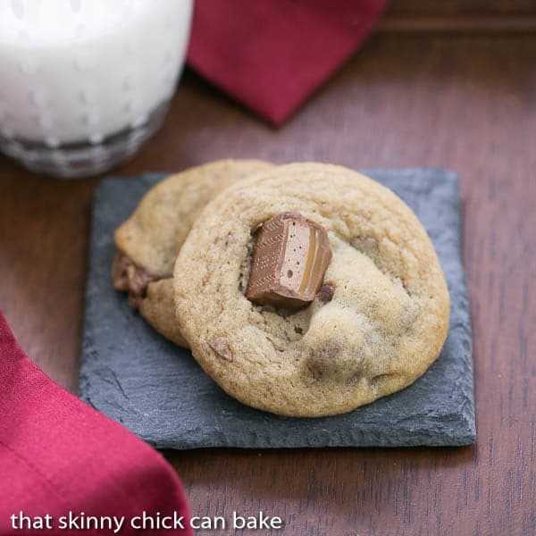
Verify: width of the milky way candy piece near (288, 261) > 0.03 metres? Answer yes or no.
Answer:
No
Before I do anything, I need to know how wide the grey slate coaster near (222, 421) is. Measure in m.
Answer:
0.101 metres
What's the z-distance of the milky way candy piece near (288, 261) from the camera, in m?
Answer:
0.365 metres
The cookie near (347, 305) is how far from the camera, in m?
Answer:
0.368 metres
